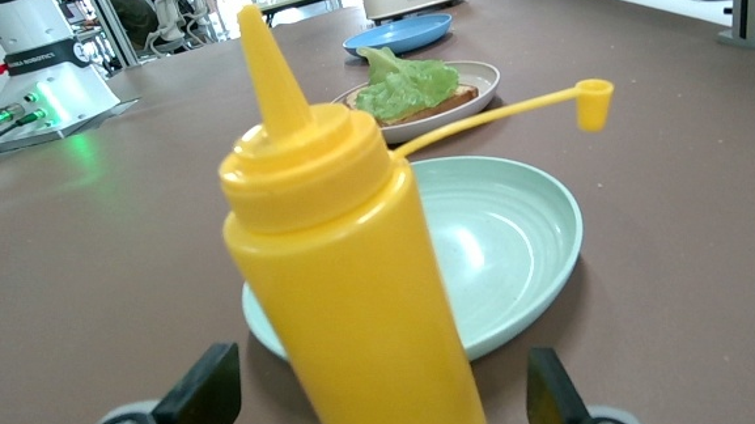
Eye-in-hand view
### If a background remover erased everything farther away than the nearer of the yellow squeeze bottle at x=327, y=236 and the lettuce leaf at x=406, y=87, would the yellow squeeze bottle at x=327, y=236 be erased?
No.

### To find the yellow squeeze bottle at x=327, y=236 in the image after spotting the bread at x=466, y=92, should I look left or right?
Left.

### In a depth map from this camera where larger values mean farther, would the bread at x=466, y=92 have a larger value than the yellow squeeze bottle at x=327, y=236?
Yes.

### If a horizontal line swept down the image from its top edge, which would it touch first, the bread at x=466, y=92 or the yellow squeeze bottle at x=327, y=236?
The bread.

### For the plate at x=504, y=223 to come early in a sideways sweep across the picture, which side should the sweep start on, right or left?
Right.

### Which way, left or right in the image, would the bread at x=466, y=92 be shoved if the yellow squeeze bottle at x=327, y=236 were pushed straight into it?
Right.

